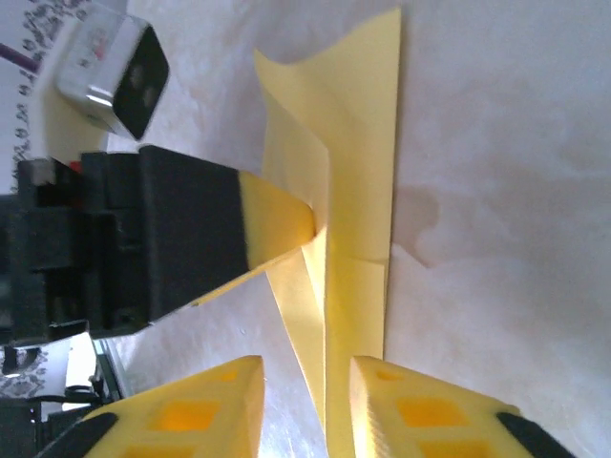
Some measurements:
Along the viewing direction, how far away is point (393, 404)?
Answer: In camera coordinates, point (393, 404) has a depth of 0.067 m.
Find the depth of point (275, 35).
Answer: From the viewpoint of this photo, point (275, 35) is 0.221 m away.
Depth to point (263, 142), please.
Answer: The distance between the lens and point (263, 142) is 0.225 m.
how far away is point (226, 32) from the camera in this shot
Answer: Point (226, 32) lies at roughly 0.270 m from the camera.
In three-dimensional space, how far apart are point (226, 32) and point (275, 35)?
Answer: The distance separating point (226, 32) and point (275, 35) is roughly 0.069 m.
